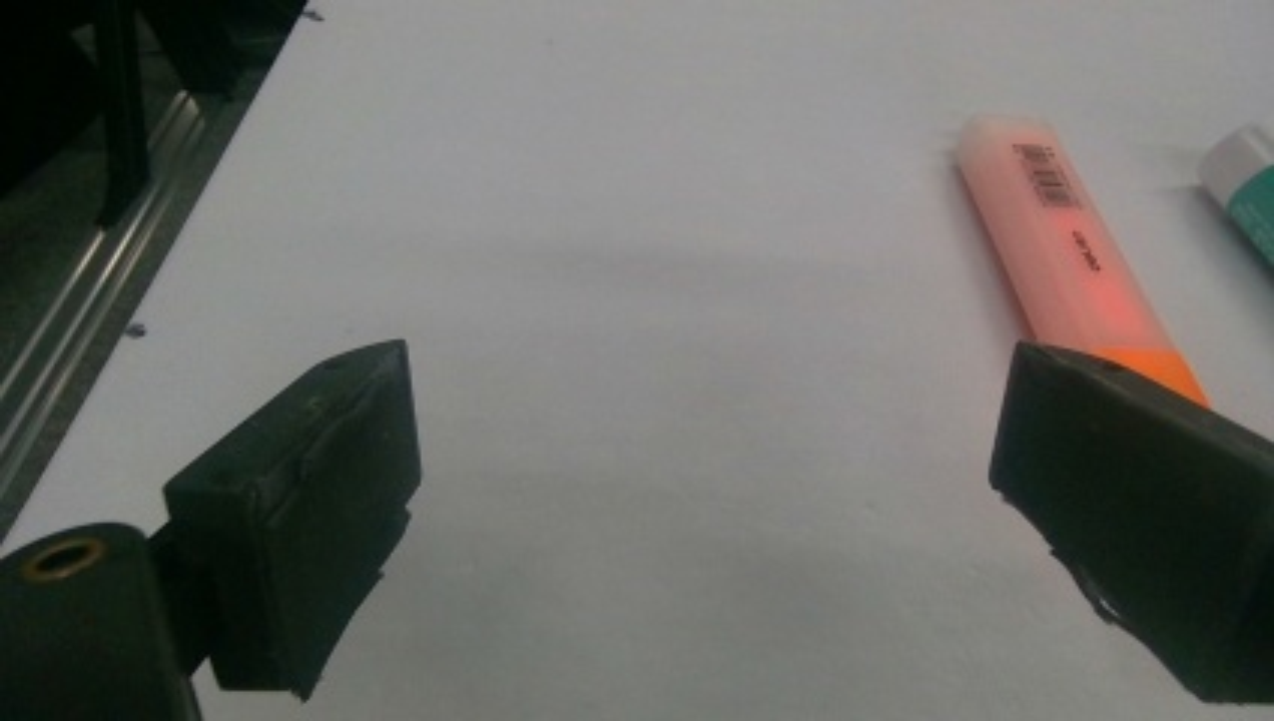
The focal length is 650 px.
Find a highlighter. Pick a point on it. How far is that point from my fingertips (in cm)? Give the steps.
Where the fingertips would meet: pixel (695, 372), depth ≈ 11.2 cm
Highlighter: pixel (1089, 313), depth ≈ 14.0 cm
Ahead = object depth - fingertip depth = 14.0 - 11.2 = 2.8 cm
Right of the fingertips ≈ 8.8 cm
Down from the fingertips ≈ -1.2 cm
Total distance = sqrt(ahead^2 + right^2 + down^2) = sqrt(2.8^2 + 8.8^2 + (-1.2)^2) = 9.3 cm
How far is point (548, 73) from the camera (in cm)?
19.9
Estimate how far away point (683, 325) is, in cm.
15.0
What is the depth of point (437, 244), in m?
0.16
